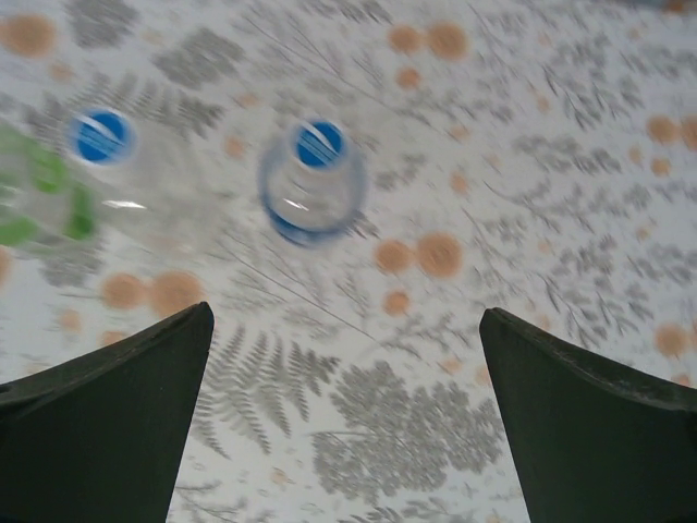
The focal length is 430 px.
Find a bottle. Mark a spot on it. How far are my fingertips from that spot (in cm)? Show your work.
Where the fingertips would meet: at (345, 315), depth ~ 14.9 cm
Bottle: at (107, 146), depth ~ 18.6 cm
Forward = object depth - fingertip depth = 18.6 - 14.9 = 3.7 cm
Right of the fingertips ~ -10.5 cm
Down from the fingertips ~ -6.9 cm
Distance = sqrt(forward**2 + right**2 + down**2) = sqrt(3.7**2 + (-10.5)**2 + (-6.9)**2) = 13.1 cm
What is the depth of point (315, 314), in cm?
34.5
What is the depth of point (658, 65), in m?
0.420
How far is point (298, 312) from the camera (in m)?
0.344
